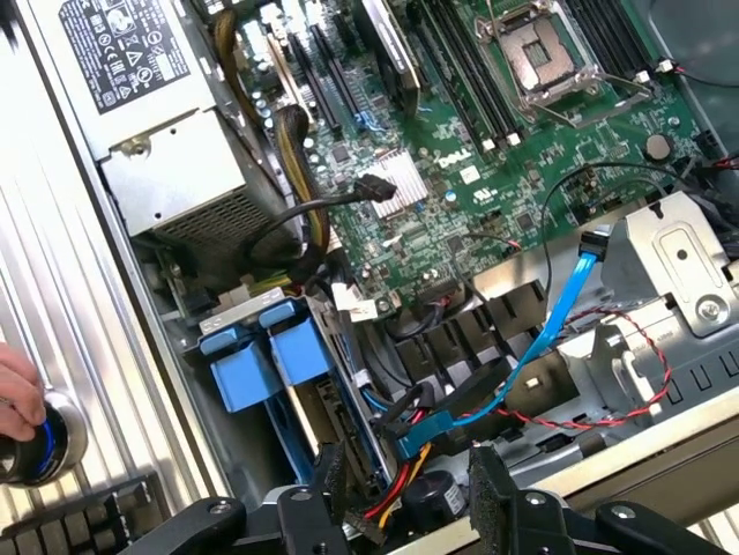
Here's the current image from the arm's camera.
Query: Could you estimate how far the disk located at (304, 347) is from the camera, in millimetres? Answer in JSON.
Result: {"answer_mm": 222}
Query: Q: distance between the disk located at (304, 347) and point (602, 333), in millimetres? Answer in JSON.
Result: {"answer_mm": 151}
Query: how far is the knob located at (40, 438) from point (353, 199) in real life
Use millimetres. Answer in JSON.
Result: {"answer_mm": 302}
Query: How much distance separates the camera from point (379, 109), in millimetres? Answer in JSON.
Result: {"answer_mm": 377}
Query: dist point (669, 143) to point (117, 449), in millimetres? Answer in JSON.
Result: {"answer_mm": 517}
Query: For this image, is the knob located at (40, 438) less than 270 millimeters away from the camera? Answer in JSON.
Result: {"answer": false}
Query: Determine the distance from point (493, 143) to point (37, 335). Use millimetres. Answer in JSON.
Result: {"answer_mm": 415}
